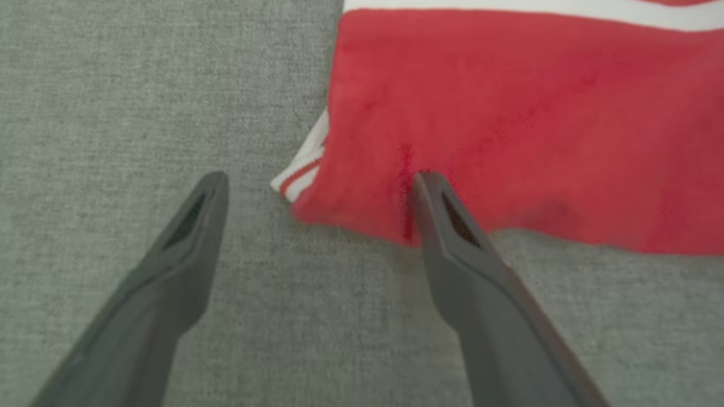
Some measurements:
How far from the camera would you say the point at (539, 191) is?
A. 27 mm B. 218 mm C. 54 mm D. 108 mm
D. 108 mm
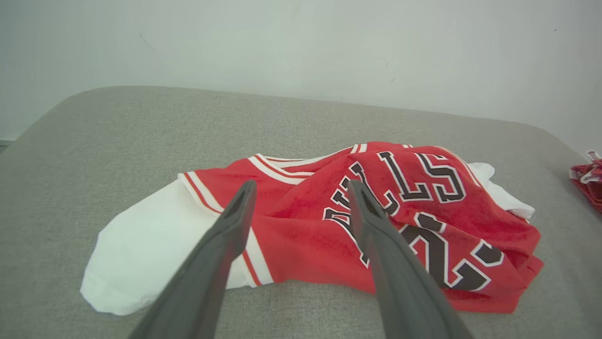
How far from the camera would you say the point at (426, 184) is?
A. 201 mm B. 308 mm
A. 201 mm
